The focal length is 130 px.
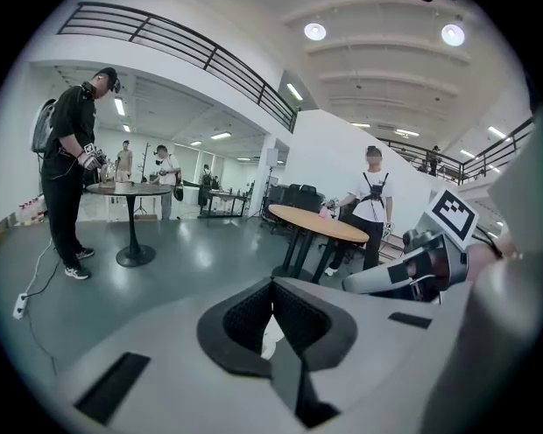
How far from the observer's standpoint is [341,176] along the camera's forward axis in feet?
9.690

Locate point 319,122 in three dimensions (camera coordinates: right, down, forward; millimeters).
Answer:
(1373, -2711, 3154)

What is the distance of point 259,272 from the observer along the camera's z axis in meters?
1.391

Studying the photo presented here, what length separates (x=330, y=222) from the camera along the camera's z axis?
1.263 metres

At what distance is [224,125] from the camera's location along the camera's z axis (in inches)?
131.36

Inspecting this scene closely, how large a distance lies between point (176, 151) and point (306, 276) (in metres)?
7.327

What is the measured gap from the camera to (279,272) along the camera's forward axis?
4.759ft

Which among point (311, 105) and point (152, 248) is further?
point (311, 105)

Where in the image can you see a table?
(318, 222)

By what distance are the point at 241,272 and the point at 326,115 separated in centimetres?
429.2

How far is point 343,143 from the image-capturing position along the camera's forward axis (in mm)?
2843

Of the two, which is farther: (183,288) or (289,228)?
(289,228)

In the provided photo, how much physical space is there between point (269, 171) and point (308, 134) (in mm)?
1625

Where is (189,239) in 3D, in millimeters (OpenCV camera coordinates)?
(-1140, 316, 1651)

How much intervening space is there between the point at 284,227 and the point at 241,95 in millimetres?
3052

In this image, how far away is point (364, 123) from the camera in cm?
492.5

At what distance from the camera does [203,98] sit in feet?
5.603

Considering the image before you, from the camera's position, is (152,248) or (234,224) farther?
(234,224)
